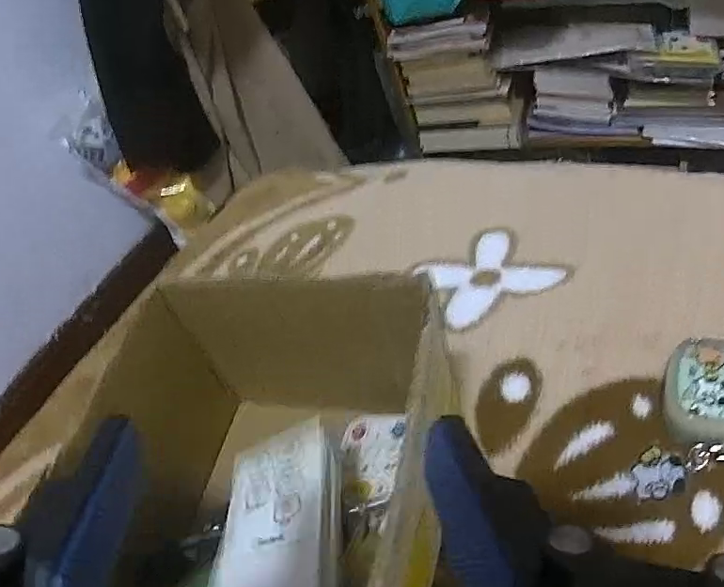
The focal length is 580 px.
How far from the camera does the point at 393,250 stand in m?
0.445

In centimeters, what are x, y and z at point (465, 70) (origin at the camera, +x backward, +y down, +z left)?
(-101.5, -41.1, -20.2)

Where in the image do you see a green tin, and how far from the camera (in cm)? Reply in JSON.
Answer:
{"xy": [712, 391], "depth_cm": 24.9}

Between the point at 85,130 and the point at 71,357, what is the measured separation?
512mm

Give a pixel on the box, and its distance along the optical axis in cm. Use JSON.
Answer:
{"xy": [285, 330], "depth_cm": 28.9}

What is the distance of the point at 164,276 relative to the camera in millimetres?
550

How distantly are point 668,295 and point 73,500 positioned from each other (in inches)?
13.62

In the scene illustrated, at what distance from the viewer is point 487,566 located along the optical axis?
81mm

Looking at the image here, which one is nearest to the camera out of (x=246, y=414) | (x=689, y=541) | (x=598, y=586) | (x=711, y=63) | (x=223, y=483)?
(x=598, y=586)

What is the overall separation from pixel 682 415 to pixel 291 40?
41.01 inches

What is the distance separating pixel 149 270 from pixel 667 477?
1290 mm

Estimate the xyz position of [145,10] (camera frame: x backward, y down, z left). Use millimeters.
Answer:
(-897, -510, 376)

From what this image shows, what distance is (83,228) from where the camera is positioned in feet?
3.896

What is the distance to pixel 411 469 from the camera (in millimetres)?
187

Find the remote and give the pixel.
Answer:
(285,544)

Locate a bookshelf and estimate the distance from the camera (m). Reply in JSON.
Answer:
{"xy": [567, 55], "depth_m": 0.941}

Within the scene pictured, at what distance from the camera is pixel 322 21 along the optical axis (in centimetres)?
111.2

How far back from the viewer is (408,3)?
0.935 metres

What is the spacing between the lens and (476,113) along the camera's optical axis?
1074mm

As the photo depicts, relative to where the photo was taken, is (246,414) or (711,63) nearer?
(246,414)
